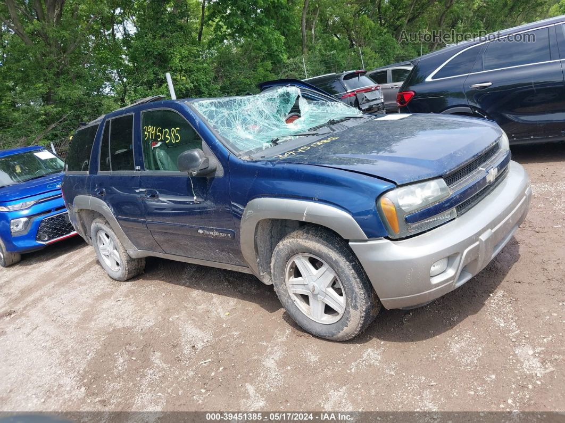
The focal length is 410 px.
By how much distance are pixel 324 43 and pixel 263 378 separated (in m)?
22.9

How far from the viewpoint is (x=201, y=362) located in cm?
296

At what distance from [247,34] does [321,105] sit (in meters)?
12.5

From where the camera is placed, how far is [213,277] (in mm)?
4289

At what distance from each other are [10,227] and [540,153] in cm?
779

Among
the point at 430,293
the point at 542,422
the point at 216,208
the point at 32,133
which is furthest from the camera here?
the point at 32,133

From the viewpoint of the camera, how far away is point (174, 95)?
8539 millimetres

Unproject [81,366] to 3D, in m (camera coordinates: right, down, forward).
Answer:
(-1.59, 1.22, 3.22)

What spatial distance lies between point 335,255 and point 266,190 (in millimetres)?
647

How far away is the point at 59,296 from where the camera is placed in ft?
15.6

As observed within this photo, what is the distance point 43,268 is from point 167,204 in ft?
12.0

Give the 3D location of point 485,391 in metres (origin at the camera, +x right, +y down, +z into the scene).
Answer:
(1.09, 0.97, 2.19)

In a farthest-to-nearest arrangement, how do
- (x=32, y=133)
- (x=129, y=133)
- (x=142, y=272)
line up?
(x=32, y=133) > (x=142, y=272) > (x=129, y=133)

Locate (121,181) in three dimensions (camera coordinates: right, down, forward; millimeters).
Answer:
(-1551, -292, 3939)

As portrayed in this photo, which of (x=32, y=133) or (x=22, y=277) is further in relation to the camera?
(x=32, y=133)

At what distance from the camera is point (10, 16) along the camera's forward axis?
12992 mm

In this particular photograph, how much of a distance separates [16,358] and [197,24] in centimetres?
1712

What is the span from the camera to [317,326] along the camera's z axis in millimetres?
2834

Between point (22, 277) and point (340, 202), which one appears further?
point (22, 277)

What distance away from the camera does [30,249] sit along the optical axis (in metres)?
6.09

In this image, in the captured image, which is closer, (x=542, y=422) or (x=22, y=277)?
(x=542, y=422)

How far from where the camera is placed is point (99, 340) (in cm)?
357

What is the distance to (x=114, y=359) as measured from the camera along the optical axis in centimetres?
323
